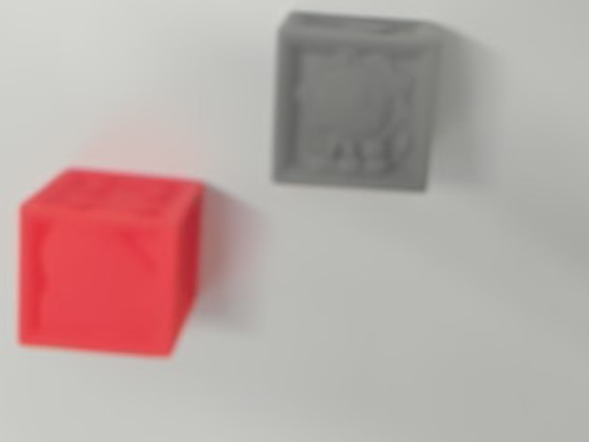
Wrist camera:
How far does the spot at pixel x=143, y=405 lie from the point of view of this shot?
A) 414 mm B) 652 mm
A)
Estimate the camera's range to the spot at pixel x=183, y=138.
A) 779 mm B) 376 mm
B)
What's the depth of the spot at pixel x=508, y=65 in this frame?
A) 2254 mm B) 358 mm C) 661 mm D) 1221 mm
B)
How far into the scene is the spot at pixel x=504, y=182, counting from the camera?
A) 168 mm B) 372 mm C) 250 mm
B)
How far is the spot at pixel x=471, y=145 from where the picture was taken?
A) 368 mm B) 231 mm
A)
